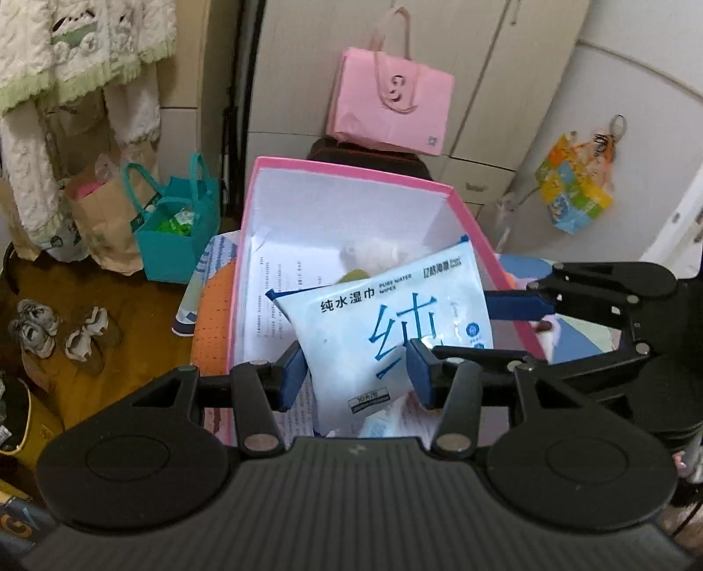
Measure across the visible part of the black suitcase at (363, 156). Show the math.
True size ≈ 34.2 cm
Opposite edges: (311, 147), (426, 167)
Size in the image = √((426 - 311)² + (167 - 147)²) = 117 px
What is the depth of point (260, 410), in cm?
7.4
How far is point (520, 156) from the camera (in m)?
1.145
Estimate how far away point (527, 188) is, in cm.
116.2
